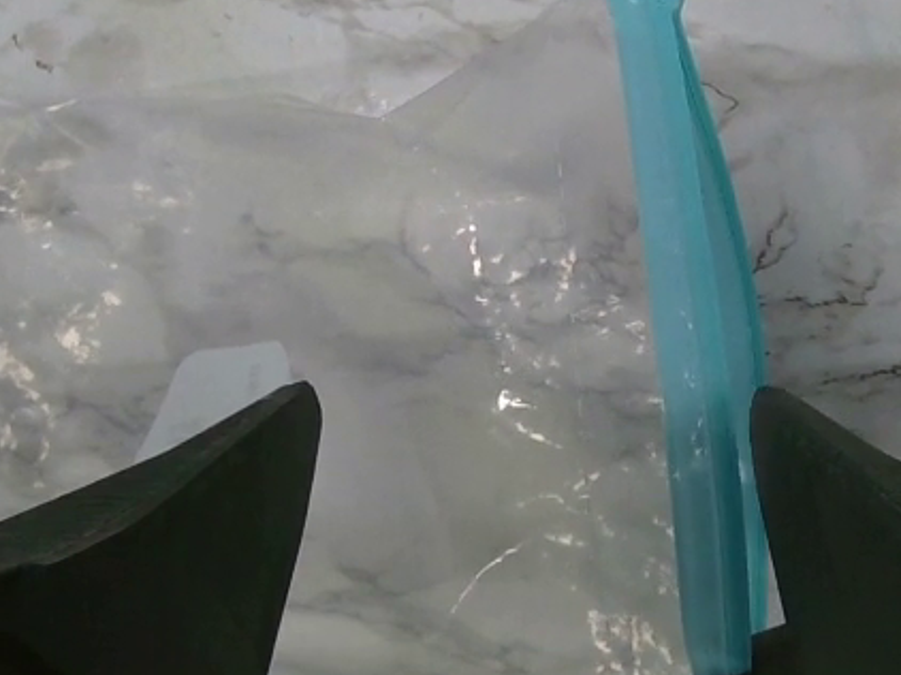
Lateral offset, tool tip to the zip-top bag located at (308, 268)?
3.1 inches left to line up with the zip-top bag located at (308, 268).
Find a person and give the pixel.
I'd need a view that shows the person, and this one doesn't.
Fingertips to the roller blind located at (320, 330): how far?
I can't answer that: there isn't a roller blind in the photo.
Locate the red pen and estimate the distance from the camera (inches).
I don't see a red pen.
